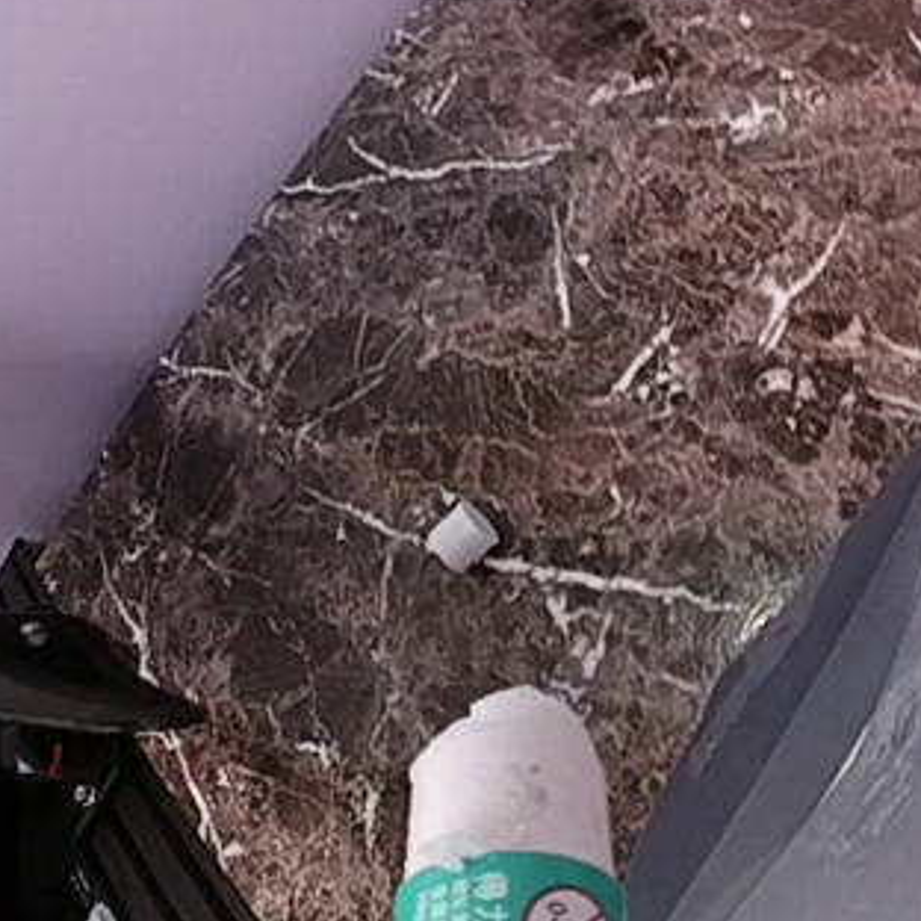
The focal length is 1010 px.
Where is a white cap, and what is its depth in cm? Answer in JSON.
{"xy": [512, 780], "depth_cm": 9.5}
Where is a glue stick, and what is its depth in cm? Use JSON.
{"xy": [512, 910], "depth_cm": 8.5}
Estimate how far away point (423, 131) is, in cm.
65.8
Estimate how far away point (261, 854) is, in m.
0.46
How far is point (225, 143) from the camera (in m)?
0.76
